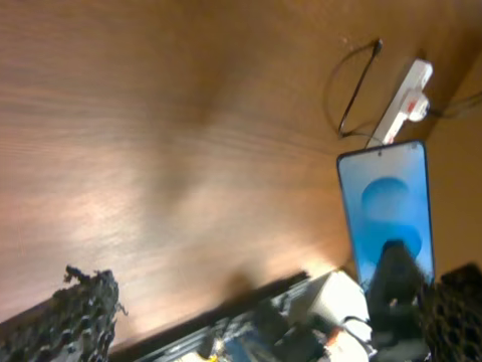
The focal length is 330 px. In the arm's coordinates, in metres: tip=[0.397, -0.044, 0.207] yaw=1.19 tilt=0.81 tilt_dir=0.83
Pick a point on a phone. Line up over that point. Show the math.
Phone: pixel (382, 171)
Spot straight below the gripper: (38, 72)
Offset right in the picture: about 0.207 m
Offset up in the picture: about -0.107 m
Picture right, in the arm's axes = (cos(yaw), sin(yaw)) = (cos(1.19), sin(1.19)) = (0.372, 0.928)
Picture up, in the arm's axes = (-sin(yaw), cos(yaw)) = (-0.928, 0.372)
Move = offset right * picture right + offset up * picture up = 0.207 * (0.372, 0.928) + (-0.107) * (-0.928, 0.372) = (0.176, 0.152) m
Target = tip + move = (0.397, -0.044) + (0.176, 0.152) = (0.573, 0.108) m
Distance to move = sqrt(0.176^2 + 0.152^2) = 0.233 m
Lined up to begin with (within 0.02 m)? 0.233 >= 0.02, so no
